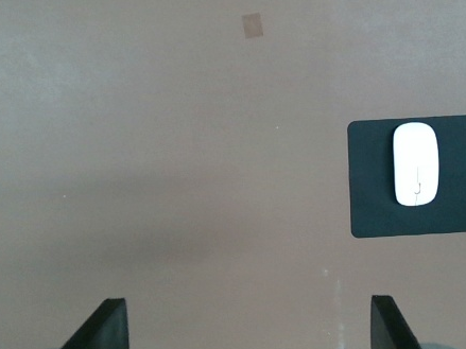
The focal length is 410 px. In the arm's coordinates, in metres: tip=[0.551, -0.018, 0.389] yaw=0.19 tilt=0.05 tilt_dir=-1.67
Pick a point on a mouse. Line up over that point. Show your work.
Mouse: pixel (416, 146)
Spot straight below the gripper: (273, 155)
Gap right in the image ~ 0.189 m
Gap up in the image ~ 0.009 m
Image right, in the arm's axes = (cos(yaw), sin(yaw)) = (cos(0.19), sin(0.19)) = (0.982, 0.189)
Image up, in the arm's axes = (-sin(yaw), cos(yaw)) = (-0.189, 0.982)
Move = gap right * image right + gap up * image up = 0.189 * (0.982, 0.189) + 0.009 * (-0.189, 0.982) = (0.184, 0.045) m
Target = tip + move = (0.551, -0.018) + (0.184, 0.045) = (0.735, 0.027) m
Distance to move = sqrt(0.184**2 + 0.045**2) = 0.189 m
Lined up before moving (within 0.02 m)? 0.189 >= 0.02, so no
